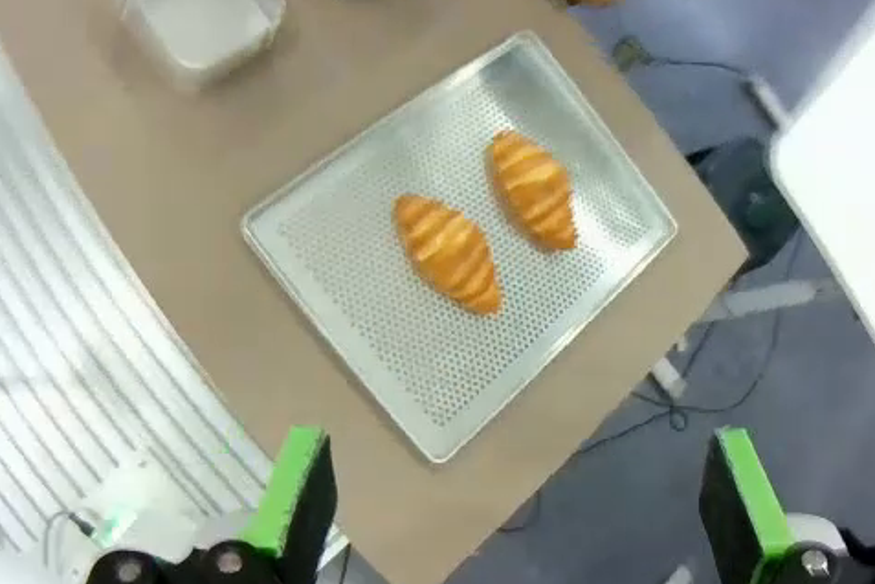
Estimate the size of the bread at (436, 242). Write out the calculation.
Real size ≈ 12.8 cm
Edges: (395, 211), (498, 288)
Size in pixels = √((498 - 395)² + (288 - 211)²) = 129 px
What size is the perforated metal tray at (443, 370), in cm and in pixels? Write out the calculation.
Real size ≈ 30.8 cm
Edges: (378, 123), (559, 349)
Size in pixels = √((559 - 378)² + (349 - 123)²) = 290 px
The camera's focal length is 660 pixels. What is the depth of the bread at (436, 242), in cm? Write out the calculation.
Distance from the camera = focal length × real size / size in pixels = 660 × 12.8 / 129 = 65.5 cm
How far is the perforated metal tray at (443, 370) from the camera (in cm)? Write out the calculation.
Distance from the camera = focal length × real size / size in pixels = 660 × 30.8 / 290 = 70.1 cm
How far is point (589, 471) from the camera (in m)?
1.673
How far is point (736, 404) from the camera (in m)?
1.895
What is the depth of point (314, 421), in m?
0.597
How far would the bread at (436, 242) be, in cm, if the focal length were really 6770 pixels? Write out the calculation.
Distance from the camera = focal length × real size / size in pixels = 6770 × 12.8 / 129 = 671.8 cm
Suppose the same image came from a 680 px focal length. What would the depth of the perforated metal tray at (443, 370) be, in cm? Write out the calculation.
Distance from the camera = focal length × real size / size in pixels = 680 × 30.8 / 290 = 72.2 cm
